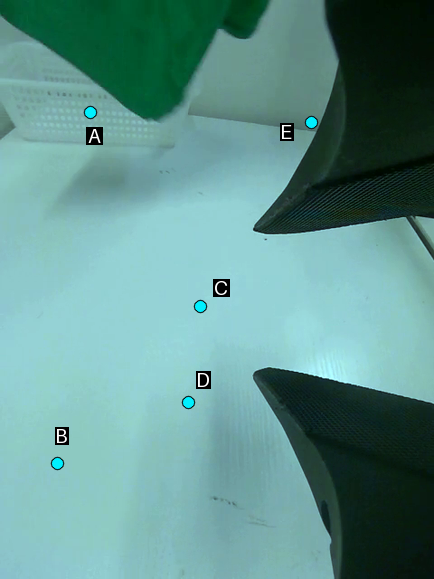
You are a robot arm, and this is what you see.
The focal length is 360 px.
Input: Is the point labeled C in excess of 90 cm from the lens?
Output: Nope.
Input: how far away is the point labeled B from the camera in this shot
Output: About 25.1 cm.
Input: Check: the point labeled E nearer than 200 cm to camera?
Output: Yep.
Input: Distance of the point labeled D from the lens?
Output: About 29.8 cm.
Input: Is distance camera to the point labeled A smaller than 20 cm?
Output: Nope.
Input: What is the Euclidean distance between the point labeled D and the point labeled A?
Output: About 52.7 cm.
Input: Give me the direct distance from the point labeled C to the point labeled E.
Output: About 66.2 cm.
